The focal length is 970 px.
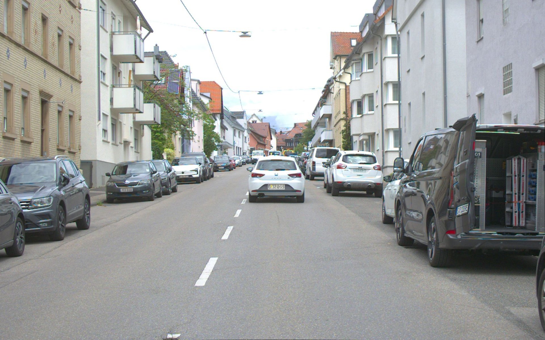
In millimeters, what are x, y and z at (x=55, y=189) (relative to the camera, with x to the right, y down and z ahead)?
(-4070, 437, 18390)

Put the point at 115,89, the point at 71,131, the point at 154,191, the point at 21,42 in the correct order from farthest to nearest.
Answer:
1. the point at 115,89
2. the point at 71,131
3. the point at 154,191
4. the point at 21,42

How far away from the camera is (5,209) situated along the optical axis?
14.7 m

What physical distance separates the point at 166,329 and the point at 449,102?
2917cm

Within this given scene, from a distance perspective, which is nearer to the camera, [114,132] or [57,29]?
[57,29]

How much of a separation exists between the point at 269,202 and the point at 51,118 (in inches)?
437

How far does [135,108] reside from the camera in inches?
2057

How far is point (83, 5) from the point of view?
136 ft

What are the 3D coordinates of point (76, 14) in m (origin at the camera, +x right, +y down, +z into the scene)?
(-8.06, -6.30, 40.47)

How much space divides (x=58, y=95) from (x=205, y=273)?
83.0 feet

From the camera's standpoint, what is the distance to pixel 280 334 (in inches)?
331

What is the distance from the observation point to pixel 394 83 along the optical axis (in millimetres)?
57747

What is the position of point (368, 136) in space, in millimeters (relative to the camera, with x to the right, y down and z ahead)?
(7541, -2279, 74974)

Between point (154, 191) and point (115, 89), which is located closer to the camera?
point (154, 191)

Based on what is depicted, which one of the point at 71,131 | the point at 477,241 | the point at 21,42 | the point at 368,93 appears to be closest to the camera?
the point at 477,241

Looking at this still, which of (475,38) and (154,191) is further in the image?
(475,38)

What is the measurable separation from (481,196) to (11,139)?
67.6 ft

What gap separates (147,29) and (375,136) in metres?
20.6

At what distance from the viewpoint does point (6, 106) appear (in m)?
29.9

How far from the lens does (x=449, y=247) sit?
42.2ft

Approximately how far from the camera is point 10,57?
30.3 metres

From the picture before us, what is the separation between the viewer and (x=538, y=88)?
934 inches

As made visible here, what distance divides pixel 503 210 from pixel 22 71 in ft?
68.6
